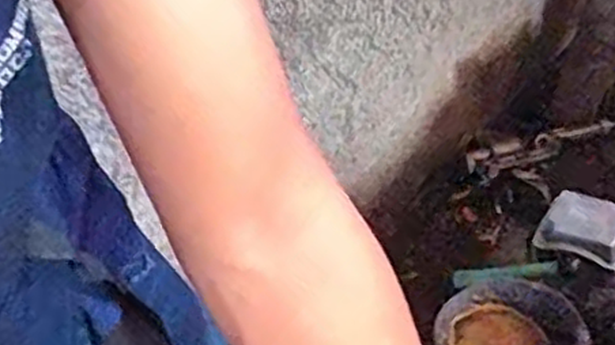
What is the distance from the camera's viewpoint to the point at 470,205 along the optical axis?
61.87 inches

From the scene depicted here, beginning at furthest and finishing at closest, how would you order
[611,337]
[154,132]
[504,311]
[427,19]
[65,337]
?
[427,19] > [504,311] > [611,337] > [65,337] > [154,132]

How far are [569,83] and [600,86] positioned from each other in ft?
0.215

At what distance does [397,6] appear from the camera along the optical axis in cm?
128.7

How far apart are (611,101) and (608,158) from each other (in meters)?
0.128

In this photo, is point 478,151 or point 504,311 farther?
point 478,151

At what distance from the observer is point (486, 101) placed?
5.235 ft

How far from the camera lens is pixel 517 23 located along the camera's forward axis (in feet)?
5.277

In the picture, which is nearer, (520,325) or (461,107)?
(520,325)

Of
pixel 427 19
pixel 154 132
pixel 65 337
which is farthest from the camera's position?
pixel 427 19

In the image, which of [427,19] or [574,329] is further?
[427,19]

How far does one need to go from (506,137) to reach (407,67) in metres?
0.325

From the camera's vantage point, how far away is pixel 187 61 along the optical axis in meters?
0.273

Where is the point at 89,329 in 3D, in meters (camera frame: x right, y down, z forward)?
(-0.141, 0.102, 0.497)

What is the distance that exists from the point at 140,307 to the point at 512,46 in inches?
50.58

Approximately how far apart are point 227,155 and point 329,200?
6.6 cm

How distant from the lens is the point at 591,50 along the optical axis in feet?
5.354

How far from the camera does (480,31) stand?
59.34 inches

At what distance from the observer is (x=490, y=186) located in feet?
5.168

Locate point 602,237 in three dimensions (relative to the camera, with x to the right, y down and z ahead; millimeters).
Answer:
(281, 62, 723)

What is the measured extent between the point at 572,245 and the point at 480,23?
33.59 inches

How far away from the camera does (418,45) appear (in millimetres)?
1390

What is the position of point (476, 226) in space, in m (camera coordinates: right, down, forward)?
(0.348, 0.110, 1.561)
